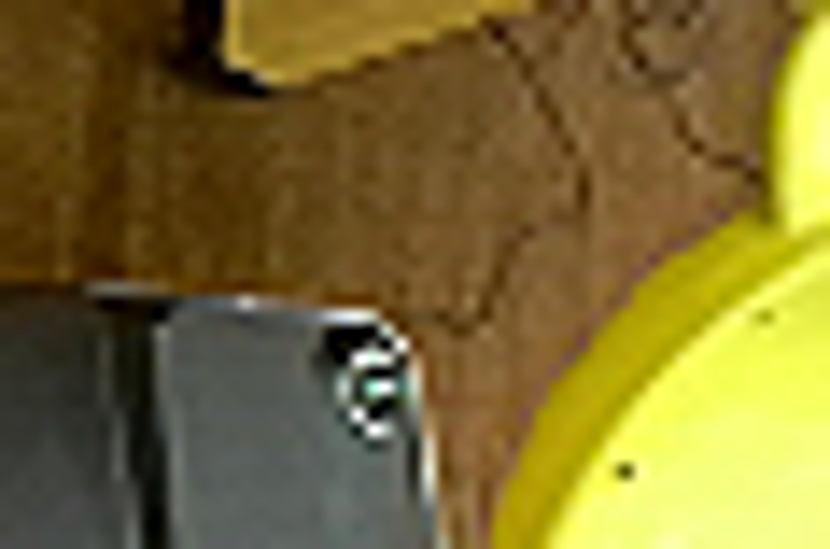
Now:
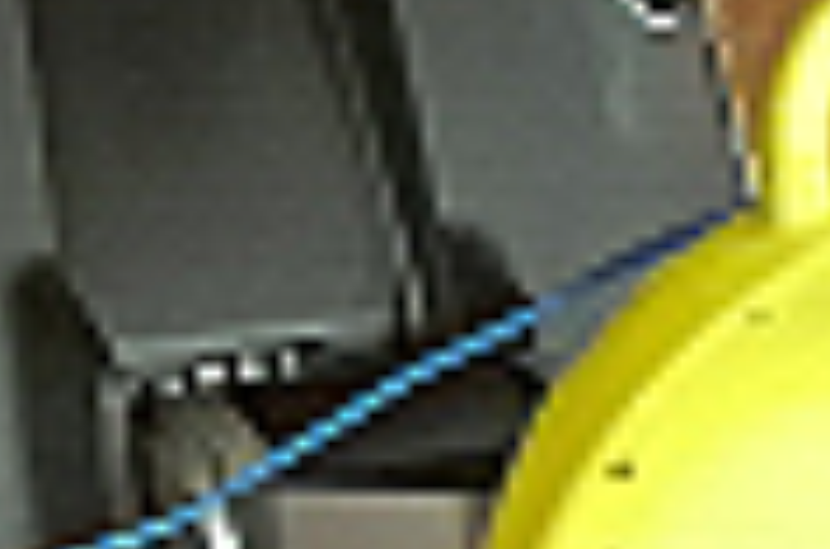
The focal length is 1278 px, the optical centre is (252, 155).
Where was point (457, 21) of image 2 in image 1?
[212, 437]
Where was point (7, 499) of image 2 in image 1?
out of view
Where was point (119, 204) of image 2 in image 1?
out of view
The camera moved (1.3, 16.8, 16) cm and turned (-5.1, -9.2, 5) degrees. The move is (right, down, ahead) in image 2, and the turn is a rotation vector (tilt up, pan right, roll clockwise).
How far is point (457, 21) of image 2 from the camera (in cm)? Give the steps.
Match in image 1: (212, 437)
Lens distortion: small
Without the rotation = (212, 437) rotated by (5.1, 9.2, -5) degrees = (437, 315)
Parallax in y = 315 - 21 = 294 px
Pixels from centre = 315 - 155 = 160 px
Depth = (focal length * move down - pixels from centre * move ahead) / parallax = (1278 * 16.8 - 160 * 16) / 294 = (21470.4 - 2560) / 294 = 18910.4 / 294 = 64.3 cm
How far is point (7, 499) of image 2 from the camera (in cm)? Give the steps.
Match in image 1: out of view, so can't triangulate
Estimated depth ≈ 45.1 cm
